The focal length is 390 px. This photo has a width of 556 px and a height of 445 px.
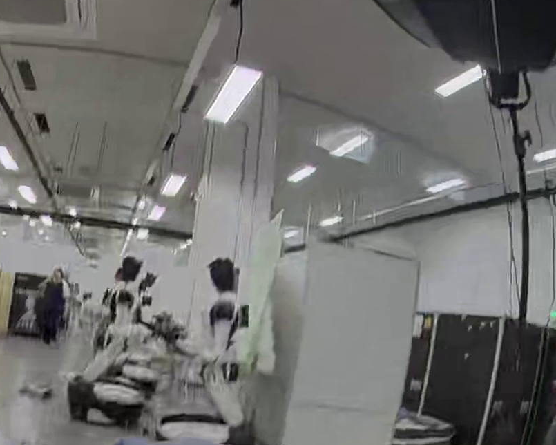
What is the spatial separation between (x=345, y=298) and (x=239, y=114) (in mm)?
4168

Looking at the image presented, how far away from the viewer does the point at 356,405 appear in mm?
2812

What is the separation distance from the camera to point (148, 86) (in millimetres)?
6485

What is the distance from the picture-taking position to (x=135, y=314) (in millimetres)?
3123

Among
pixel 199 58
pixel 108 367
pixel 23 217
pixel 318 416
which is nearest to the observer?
pixel 318 416

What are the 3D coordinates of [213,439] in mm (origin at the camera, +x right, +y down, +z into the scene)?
(-371, 1435, 2332)

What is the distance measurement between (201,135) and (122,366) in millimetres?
4729

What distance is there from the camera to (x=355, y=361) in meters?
2.88

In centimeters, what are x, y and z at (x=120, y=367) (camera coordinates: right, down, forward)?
(-146.1, 137.4, 332.4)

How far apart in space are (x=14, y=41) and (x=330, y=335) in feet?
20.29

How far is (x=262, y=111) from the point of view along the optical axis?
6330 mm

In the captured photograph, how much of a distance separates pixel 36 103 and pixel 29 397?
19.885 feet

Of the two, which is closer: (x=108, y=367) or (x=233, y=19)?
(x=108, y=367)

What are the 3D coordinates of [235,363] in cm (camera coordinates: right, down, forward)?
(-28.1, 100.5, 269.4)

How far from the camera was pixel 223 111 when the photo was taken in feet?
14.50

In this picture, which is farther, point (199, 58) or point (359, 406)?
point (199, 58)

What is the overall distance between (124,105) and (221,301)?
570.2 centimetres

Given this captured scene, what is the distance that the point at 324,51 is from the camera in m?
5.61

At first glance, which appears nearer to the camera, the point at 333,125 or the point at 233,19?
the point at 233,19

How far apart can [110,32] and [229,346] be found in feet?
16.35

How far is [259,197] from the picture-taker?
19.965ft

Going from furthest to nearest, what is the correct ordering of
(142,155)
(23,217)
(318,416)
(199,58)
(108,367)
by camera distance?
(142,155) → (23,217) → (199,58) → (108,367) → (318,416)

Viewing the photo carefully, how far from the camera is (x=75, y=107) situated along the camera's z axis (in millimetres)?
6947
